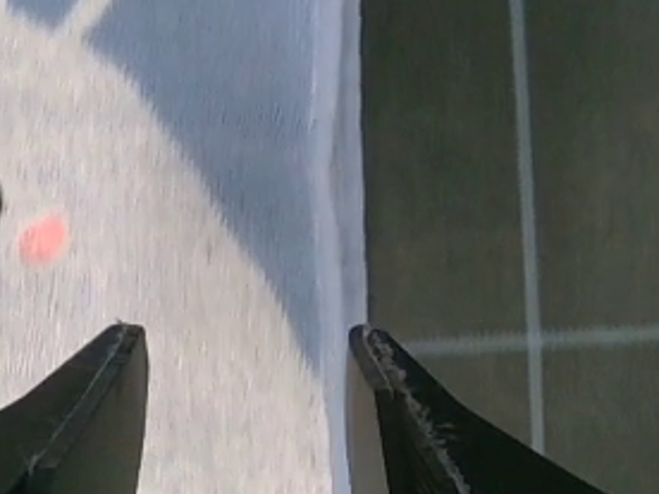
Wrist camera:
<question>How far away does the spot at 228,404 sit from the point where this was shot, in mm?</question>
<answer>Roughly 236 millimeters from the viewpoint.</answer>
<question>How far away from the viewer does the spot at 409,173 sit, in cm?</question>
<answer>Depth: 23.2 centimeters.</answer>
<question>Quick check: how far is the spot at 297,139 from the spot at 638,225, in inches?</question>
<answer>Around 3.3 inches.</answer>
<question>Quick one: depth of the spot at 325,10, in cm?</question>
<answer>Its depth is about 22.2 centimeters.</answer>
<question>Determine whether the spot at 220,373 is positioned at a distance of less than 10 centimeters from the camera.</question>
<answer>No</answer>
